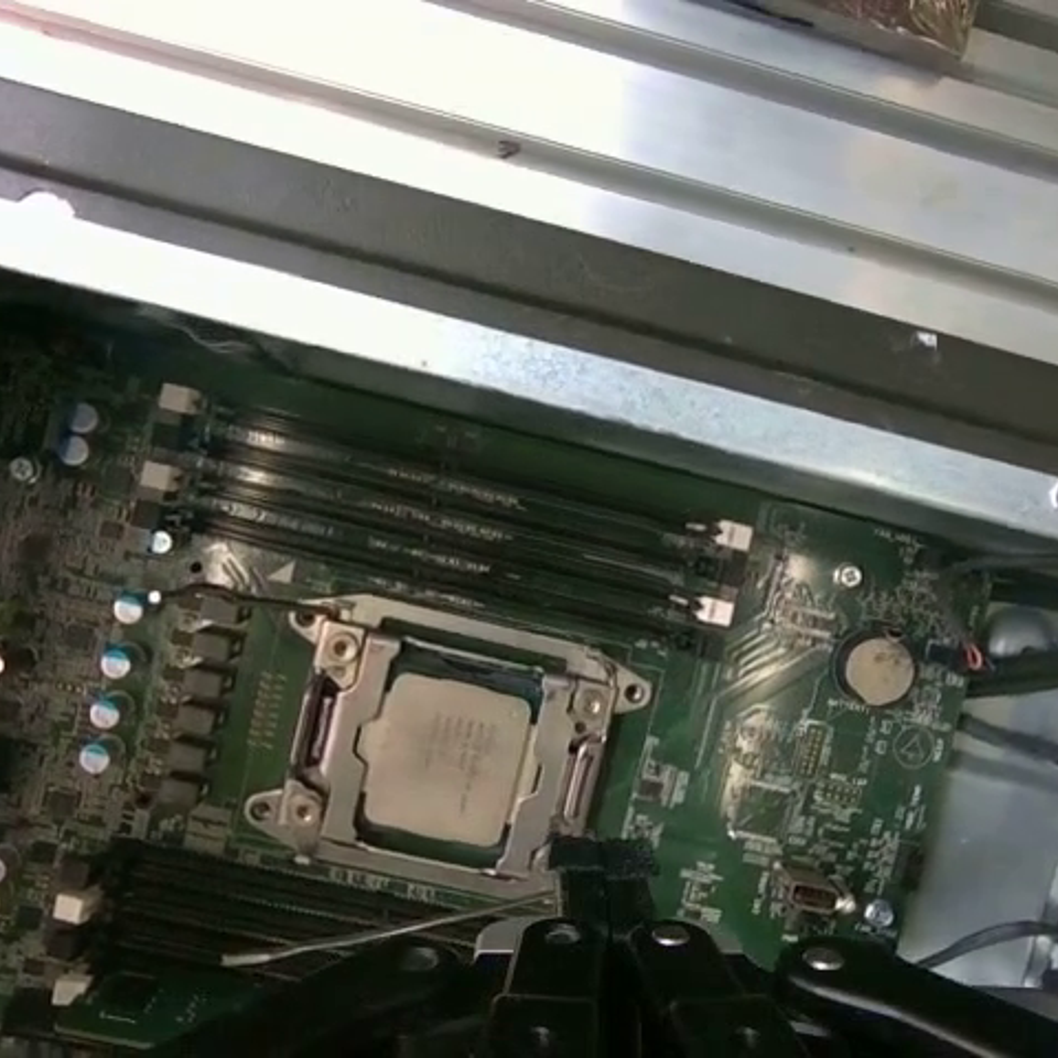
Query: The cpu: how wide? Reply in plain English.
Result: I'd put it at 4.5 centimeters.
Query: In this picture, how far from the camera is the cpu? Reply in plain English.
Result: It's 24.0 centimeters away.
